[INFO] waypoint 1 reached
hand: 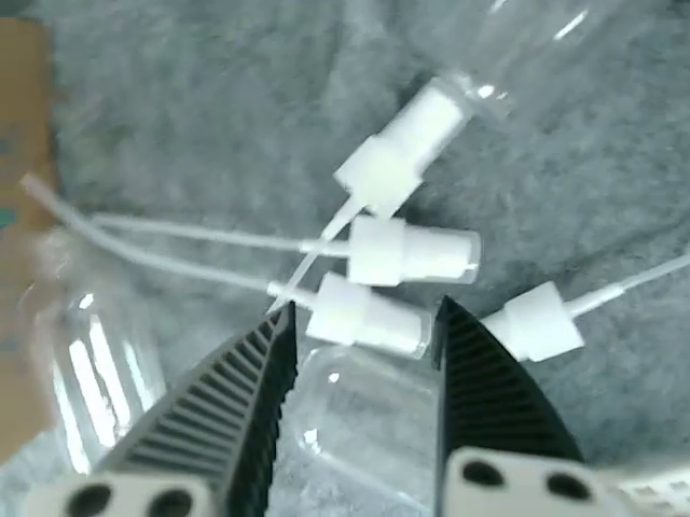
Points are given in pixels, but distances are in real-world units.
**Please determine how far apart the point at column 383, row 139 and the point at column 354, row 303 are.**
2.4 inches

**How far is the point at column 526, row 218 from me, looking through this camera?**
6.4 inches

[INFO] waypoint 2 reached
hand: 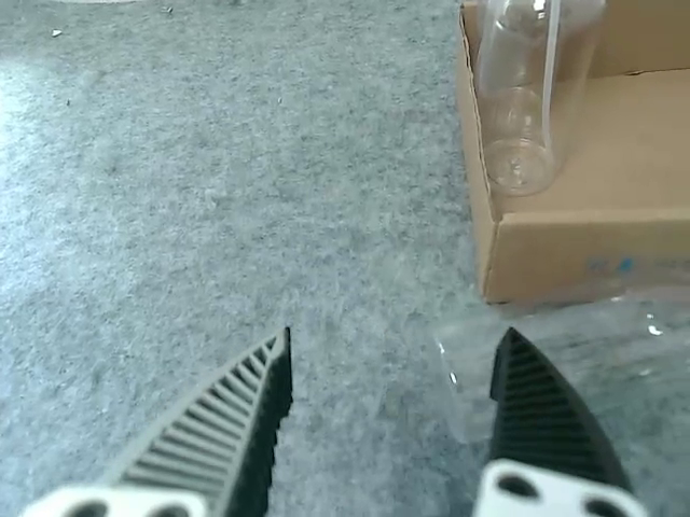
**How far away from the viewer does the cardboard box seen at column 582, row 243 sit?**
6.4 inches

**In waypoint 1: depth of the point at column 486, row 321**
6.8 inches

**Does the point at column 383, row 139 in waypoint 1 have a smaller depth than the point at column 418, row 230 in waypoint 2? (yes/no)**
Yes

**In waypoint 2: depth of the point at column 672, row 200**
8.2 inches

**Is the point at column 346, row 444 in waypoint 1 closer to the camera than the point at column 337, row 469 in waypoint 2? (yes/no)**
No

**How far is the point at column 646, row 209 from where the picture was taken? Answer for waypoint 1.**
6.2 inches

